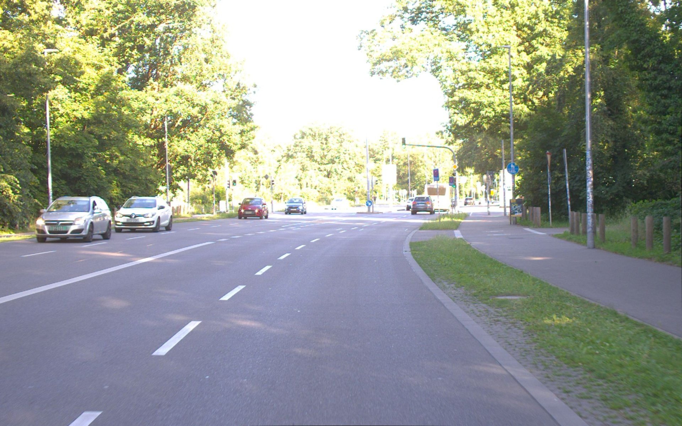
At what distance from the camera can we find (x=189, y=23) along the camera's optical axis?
76.9 m

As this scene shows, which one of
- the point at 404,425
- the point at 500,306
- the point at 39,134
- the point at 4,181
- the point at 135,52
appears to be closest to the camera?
the point at 404,425

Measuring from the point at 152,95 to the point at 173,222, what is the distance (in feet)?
98.1

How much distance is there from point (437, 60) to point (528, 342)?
60068mm

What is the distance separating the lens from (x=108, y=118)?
7531 centimetres

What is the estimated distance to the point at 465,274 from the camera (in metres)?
23.1

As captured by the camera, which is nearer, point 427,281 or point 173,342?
point 173,342

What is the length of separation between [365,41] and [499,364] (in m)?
64.4

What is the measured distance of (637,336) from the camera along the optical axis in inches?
500

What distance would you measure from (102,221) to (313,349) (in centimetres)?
2809

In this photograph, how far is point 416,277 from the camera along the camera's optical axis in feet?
74.5

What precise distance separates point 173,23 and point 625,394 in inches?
2766

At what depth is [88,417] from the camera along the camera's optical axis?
321 inches

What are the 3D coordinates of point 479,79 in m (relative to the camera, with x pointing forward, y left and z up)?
(72.09, -8.32, 7.61)

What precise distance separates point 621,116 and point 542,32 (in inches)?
802

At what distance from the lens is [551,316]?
583 inches

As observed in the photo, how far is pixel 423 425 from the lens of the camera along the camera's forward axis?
807cm

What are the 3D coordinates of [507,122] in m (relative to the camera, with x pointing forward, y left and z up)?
(74.76, -10.33, 5.28)

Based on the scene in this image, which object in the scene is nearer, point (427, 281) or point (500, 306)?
point (500, 306)

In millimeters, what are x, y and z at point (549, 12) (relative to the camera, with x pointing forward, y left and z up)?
(71594, -12403, 11446)

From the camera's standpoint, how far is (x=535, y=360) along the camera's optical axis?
11.3 meters

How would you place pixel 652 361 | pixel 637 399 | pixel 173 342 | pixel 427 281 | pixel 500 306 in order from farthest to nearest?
pixel 427 281 > pixel 500 306 > pixel 173 342 > pixel 652 361 > pixel 637 399

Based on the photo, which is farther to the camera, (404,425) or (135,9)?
(135,9)
